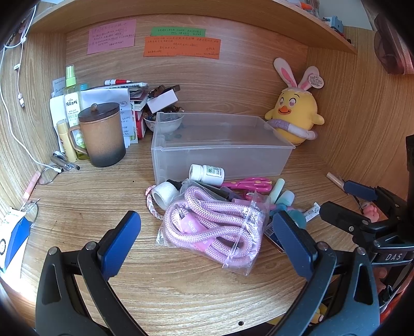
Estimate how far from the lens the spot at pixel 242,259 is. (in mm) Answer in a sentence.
The depth of the spot at pixel 242,259 is 143 mm.

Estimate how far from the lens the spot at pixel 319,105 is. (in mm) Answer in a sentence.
The depth of the spot at pixel 319,105 is 393 mm.

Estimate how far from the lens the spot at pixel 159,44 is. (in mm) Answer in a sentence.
The depth of the spot at pixel 159,44 is 317 mm.

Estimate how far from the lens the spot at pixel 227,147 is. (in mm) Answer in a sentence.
The depth of the spot at pixel 227,147 is 239 mm.

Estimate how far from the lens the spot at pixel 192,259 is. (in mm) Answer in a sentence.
The depth of the spot at pixel 192,259 is 167 mm.

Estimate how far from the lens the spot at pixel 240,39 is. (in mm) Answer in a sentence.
The depth of the spot at pixel 240,39 is 343 mm.

